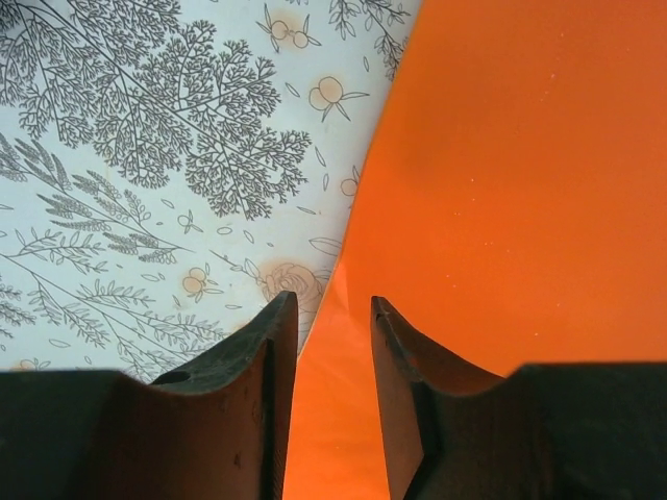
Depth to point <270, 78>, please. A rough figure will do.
Point <270, 78> appears at a camera distance of 17 cm.
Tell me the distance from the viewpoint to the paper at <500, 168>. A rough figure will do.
Looking through the camera, the paper at <500, 168> is about 19 cm away.
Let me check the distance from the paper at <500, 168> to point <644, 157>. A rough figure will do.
The paper at <500, 168> and point <644, 157> are 7 cm apart.
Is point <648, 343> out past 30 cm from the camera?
Nope.
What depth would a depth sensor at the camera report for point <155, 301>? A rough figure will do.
In this image, the depth of point <155, 301> is roughly 22 cm.
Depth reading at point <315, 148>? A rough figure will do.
Along the camera's viewing axis, point <315, 148> is 18 cm out.
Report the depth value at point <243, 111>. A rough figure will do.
The estimated depth of point <243, 111> from the camera is 18 cm.
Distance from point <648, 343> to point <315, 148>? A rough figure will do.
The vector from point <315, 148> to point <648, 343> has a length of 22 cm.
